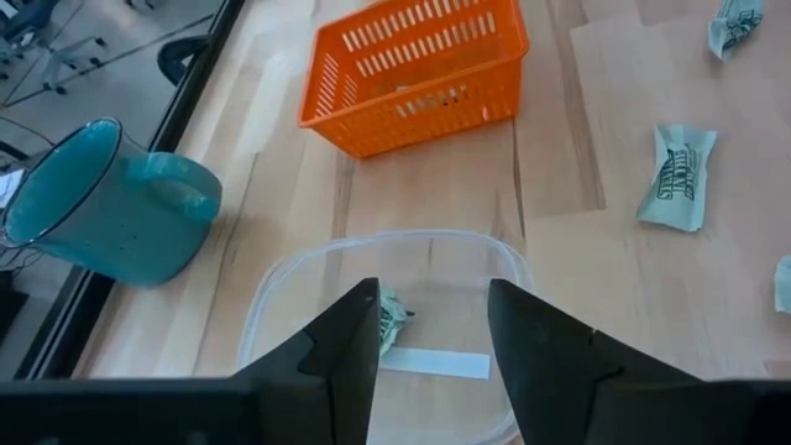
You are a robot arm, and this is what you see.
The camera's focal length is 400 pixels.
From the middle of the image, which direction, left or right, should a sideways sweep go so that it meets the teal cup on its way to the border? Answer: left
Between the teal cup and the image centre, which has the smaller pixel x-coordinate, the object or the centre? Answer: the object
